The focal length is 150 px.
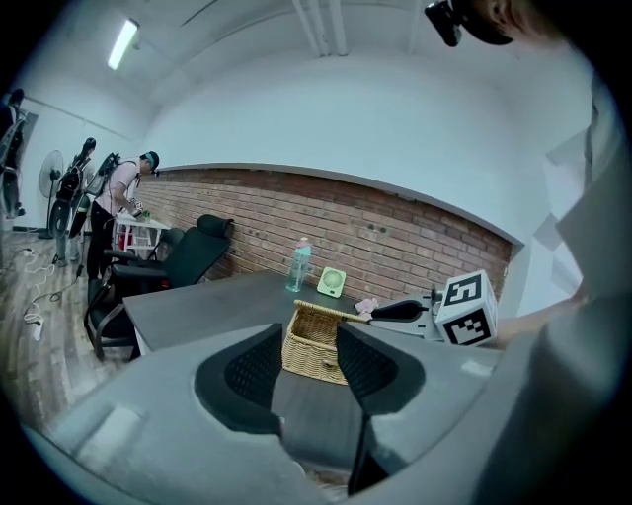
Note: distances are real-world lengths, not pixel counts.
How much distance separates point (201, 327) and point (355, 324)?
1.238 ft

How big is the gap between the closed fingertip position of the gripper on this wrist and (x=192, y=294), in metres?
0.512

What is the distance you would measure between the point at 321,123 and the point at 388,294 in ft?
3.833

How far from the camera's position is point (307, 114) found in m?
0.818

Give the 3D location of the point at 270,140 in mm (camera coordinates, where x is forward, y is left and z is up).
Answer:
(878, 310, 766)

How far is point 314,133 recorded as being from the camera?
0.807 meters

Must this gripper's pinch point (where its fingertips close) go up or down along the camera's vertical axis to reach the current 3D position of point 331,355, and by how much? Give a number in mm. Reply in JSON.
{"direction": "down", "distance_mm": 144}

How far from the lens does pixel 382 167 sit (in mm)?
719

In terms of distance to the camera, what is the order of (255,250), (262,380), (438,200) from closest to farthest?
1. (262,380)
2. (438,200)
3. (255,250)

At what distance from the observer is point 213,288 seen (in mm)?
497

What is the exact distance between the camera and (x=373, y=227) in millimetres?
865

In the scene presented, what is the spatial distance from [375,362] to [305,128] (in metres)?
1.150

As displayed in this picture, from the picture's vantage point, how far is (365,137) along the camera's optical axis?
0.736m

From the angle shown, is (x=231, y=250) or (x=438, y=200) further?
(x=231, y=250)

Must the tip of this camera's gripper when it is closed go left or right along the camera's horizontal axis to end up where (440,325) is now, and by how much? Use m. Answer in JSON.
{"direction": "right", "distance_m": 0.143}

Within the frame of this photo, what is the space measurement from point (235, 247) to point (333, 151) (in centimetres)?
96.2

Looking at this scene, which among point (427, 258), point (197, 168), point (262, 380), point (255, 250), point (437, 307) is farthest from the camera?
point (197, 168)

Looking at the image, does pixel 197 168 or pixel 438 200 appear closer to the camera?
pixel 438 200

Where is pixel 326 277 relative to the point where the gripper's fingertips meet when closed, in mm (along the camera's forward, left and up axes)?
(760, -61, -108)

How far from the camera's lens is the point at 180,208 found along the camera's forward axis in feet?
4.242

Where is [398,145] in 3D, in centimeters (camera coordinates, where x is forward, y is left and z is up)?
(69.3, -48.5, 61.0)

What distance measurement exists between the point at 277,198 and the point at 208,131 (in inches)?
44.37

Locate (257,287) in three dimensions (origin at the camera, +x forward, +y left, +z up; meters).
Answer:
(0.647, 0.262, -0.170)

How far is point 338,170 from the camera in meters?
0.775

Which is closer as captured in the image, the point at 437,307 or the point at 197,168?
the point at 437,307

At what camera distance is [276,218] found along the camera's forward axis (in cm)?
100.5

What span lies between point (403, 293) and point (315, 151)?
101.9 cm
